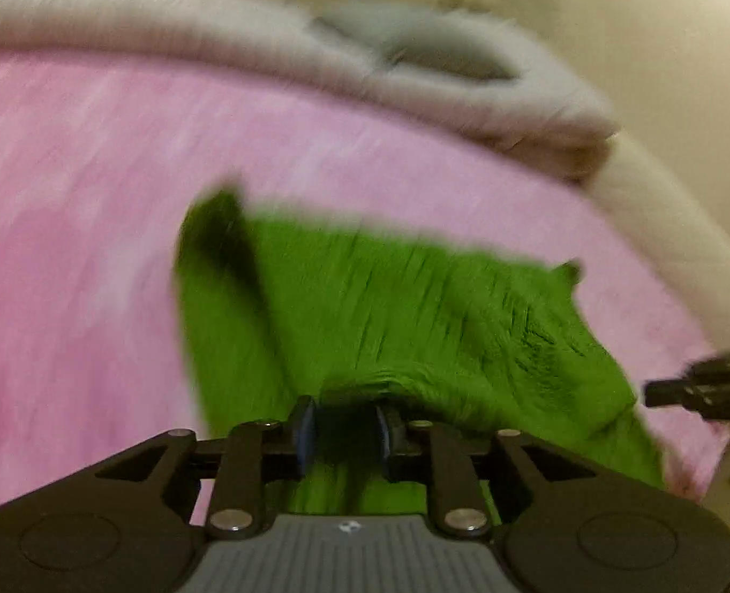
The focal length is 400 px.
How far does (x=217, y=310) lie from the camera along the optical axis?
0.690 ft

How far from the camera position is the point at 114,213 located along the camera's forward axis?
0.259m

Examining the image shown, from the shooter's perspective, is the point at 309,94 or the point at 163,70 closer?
the point at 163,70

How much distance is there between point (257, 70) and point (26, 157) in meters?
0.439

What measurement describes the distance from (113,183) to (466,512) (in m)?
0.346

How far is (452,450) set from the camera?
8.9cm

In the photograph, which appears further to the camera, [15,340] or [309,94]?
[309,94]

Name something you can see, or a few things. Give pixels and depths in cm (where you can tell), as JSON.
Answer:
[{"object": "pink bed", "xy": [62, 234], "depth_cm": 22.0}, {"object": "green sweater", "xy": [410, 316]}]

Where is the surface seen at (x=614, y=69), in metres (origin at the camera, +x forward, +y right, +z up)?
(1.188, 1.016, 0.921)

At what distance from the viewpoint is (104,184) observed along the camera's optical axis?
0.901 feet

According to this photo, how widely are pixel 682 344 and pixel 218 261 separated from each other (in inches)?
34.89

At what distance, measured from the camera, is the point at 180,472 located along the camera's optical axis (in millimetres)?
74

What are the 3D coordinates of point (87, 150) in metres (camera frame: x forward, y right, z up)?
(0.296, -0.262, 0.143)

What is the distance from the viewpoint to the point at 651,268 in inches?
37.52

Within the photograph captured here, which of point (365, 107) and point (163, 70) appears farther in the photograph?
point (365, 107)

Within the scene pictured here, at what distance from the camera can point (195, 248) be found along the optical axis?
0.233 metres

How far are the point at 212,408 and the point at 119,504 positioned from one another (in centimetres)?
12.3

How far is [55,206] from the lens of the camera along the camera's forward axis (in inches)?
9.21
